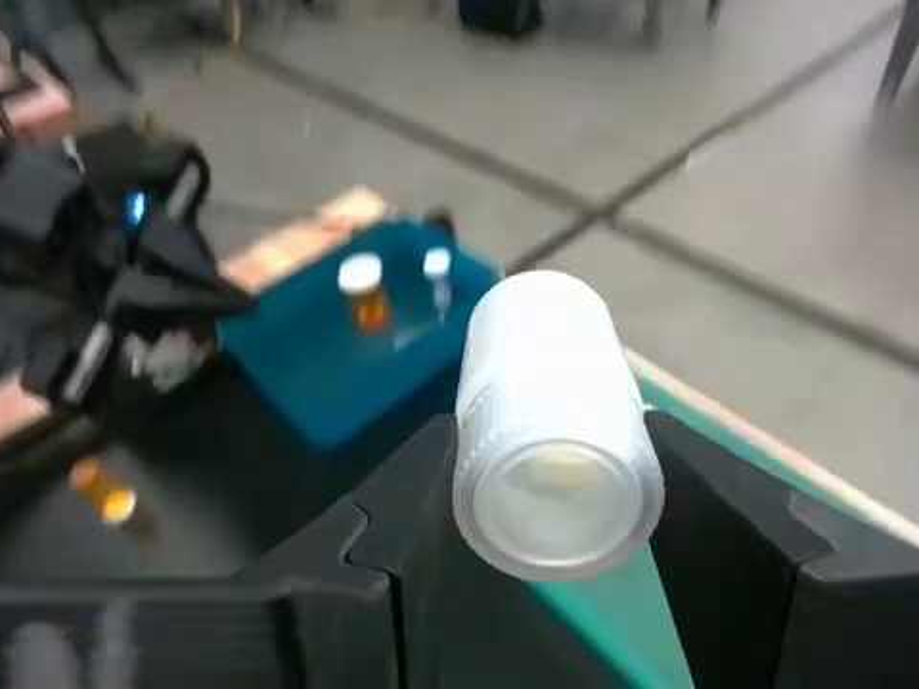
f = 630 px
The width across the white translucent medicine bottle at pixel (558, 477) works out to three centimetres.
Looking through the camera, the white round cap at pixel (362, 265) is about seventy centimetres away.
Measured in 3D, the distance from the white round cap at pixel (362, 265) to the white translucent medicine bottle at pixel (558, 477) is sixty-four centimetres.
